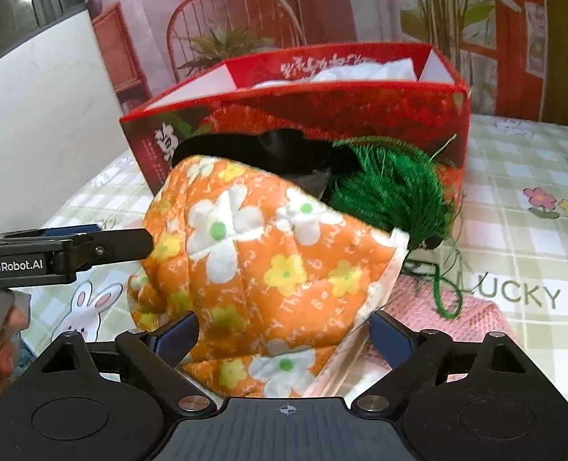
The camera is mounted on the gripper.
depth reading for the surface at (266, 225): 17.1 cm
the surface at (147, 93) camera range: 88.4 cm
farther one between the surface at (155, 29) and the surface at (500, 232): the surface at (155, 29)
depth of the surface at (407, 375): 6.5 cm
